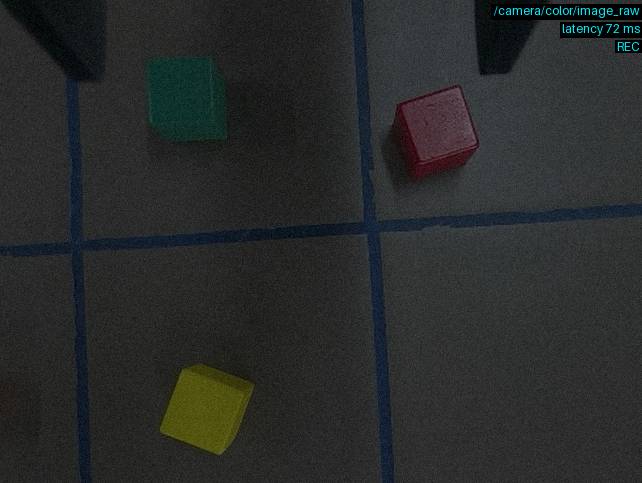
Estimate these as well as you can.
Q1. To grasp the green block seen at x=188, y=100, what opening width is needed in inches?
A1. 2.4

